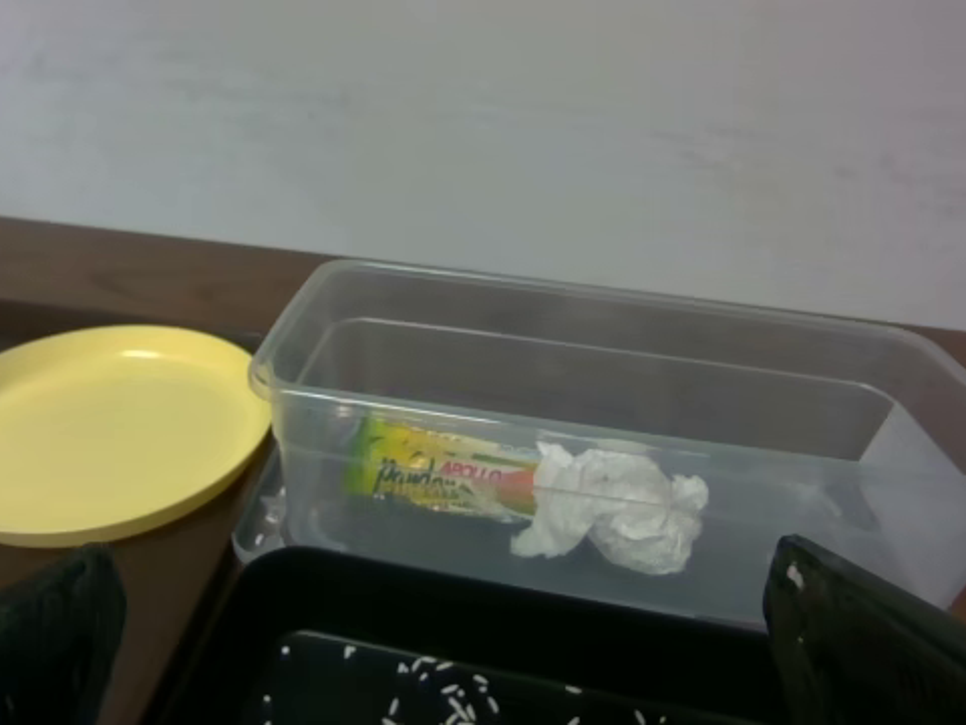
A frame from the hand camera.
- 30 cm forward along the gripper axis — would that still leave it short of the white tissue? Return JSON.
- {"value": false}
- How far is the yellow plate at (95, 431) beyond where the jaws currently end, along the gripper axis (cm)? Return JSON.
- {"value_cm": 24.2}
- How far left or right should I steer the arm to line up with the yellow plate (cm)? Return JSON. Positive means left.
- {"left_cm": 19.0}
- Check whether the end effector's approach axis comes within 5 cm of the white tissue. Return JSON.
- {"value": false}
